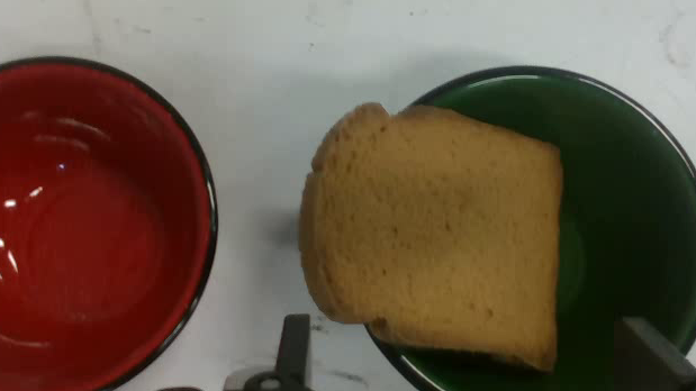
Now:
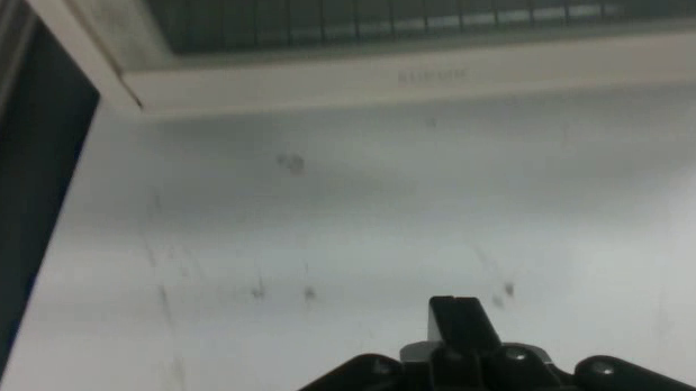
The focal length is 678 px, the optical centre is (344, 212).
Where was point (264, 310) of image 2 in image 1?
out of view
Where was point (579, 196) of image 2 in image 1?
out of view
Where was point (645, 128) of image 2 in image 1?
out of view
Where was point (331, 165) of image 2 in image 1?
out of view
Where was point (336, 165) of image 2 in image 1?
out of view
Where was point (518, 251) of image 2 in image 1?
out of view
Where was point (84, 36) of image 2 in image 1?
out of view
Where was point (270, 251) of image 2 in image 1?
out of view
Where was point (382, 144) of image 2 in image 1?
out of view
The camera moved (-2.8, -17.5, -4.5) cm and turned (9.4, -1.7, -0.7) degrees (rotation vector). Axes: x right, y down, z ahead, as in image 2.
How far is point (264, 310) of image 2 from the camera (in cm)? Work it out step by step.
Match in image 1: out of view, so can't triangulate
Depth by eye: about 44.4 cm
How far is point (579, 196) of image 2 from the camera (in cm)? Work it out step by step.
Match in image 1: out of view, so can't triangulate
Depth by eye: about 45.8 cm
